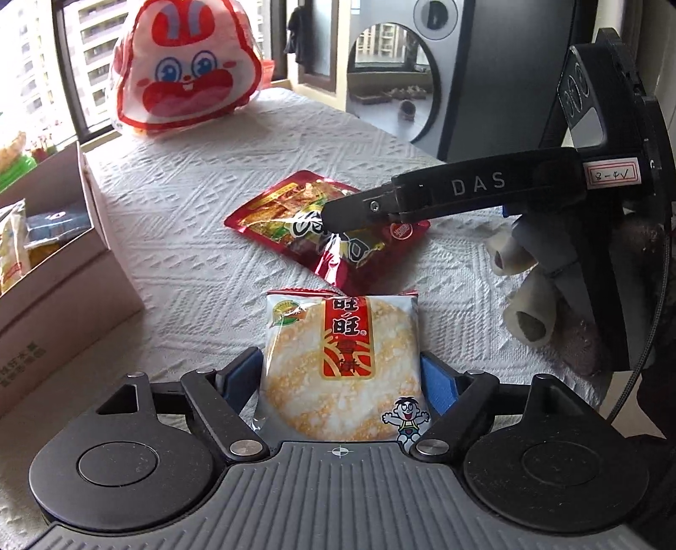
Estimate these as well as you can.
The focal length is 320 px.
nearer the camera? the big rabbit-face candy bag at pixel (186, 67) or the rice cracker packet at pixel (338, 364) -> The rice cracker packet
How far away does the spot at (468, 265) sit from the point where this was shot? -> Approx. 21 centimeters
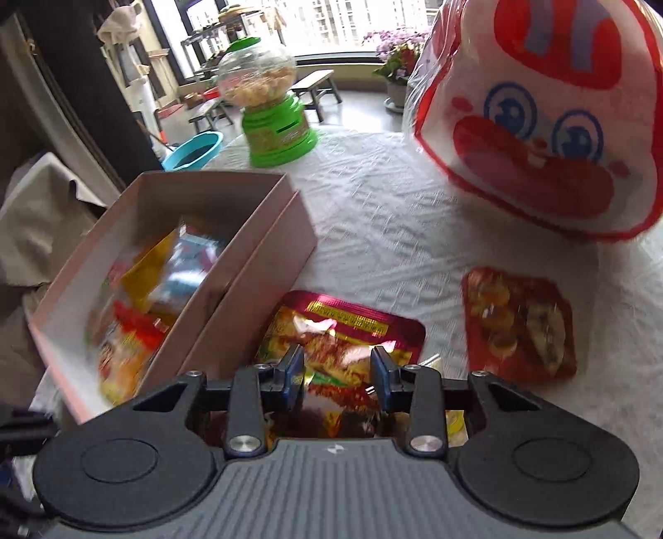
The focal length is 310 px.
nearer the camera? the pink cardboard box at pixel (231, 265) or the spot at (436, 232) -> The pink cardboard box at pixel (231, 265)
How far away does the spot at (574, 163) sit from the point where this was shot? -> Approx. 14 centimeters
